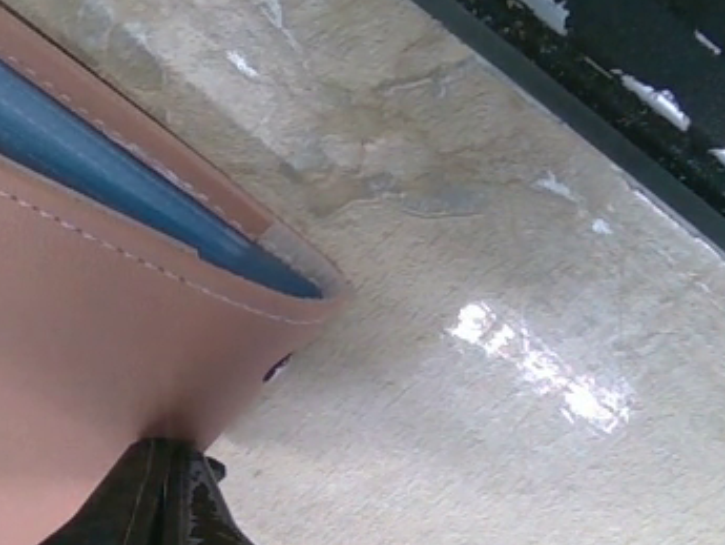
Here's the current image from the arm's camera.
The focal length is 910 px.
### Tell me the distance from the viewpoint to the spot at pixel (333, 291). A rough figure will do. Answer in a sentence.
The distance from the camera to the spot at pixel (333, 291) is 14 centimeters.

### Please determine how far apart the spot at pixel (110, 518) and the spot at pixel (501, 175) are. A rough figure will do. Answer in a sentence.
The vector from the spot at pixel (110, 518) to the spot at pixel (501, 175) has a length of 7 centimeters.

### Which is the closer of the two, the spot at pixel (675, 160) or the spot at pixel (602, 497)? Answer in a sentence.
Of the spot at pixel (675, 160) and the spot at pixel (602, 497), the camera is closer to the spot at pixel (675, 160).

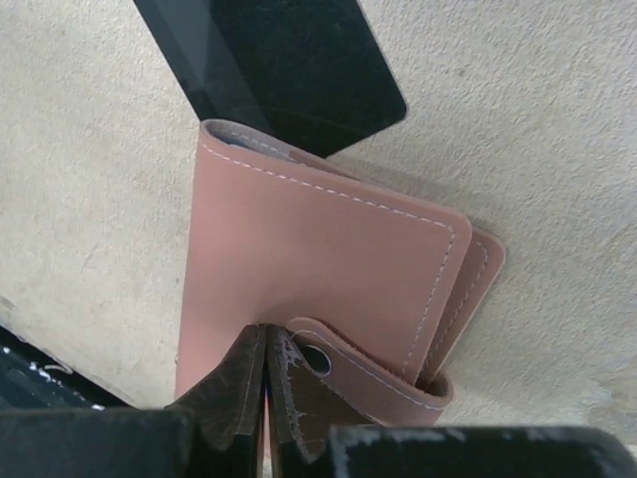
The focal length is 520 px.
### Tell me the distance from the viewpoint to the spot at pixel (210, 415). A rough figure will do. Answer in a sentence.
The distance from the camera to the spot at pixel (210, 415) is 8 centimeters.

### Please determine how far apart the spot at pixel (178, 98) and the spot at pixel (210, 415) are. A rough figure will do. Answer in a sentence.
The vector from the spot at pixel (178, 98) to the spot at pixel (210, 415) has a length of 10 centimeters.

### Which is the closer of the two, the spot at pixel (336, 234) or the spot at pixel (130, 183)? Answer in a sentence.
Of the spot at pixel (336, 234) and the spot at pixel (130, 183), the camera is closer to the spot at pixel (336, 234).

